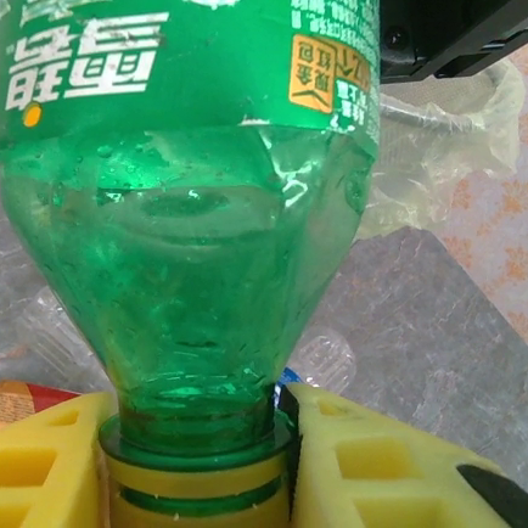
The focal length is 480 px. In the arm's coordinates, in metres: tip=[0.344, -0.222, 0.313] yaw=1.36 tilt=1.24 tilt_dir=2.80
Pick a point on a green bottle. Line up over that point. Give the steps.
Green bottle: at (185, 133)
Spot straight below the gripper: (203, 414)
Gap right in the picture ≈ -0.022 m
Gap up in the picture ≈ 0.011 m
Picture right, in the arm's axes = (cos(yaw), sin(yaw)) = (cos(1.36), sin(1.36)) = (0.209, 0.978)
Picture up, in the arm's axes = (-sin(yaw), cos(yaw)) = (-0.978, 0.209)
Move = gap right * picture right + gap up * picture up = -0.022 * (0.209, 0.978) + 0.011 * (-0.978, 0.209) = (-0.015, -0.019) m
New position = tip + move = (0.344, -0.222) + (-0.015, -0.019) = (0.329, -0.241) m
Length of the move = sqrt((-0.015)^2 + (-0.019)^2) = 0.024 m
Lined up to begin with (within 0.02 m)? 0.024 >= 0.02, so no
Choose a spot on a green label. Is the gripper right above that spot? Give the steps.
Green label: at (121, 38)
Spot straight below the gripper: (203, 414)
Gap right in the picture ≈ -0.033 m
Gap up in the picture ≈ 0.020 m
Picture right, in the arm's axes = (cos(yaw), sin(yaw)) = (cos(1.36), sin(1.36)) = (0.209, 0.978)
Picture up, in the arm's axes = (-sin(yaw), cos(yaw)) = (-0.978, 0.209)
Move = gap right * picture right + gap up * picture up = -0.033 * (0.209, 0.978) + 0.020 * (-0.978, 0.209) = (-0.026, -0.028) m
New position = tip + move = (0.344, -0.222) + (-0.026, -0.028) = (0.318, -0.250) m
Length of the move = sqrt((-0.026)^2 + (-0.028)^2) = 0.038 m
Lined up (within 0.02 m)? 0.038 >= 0.02, so no
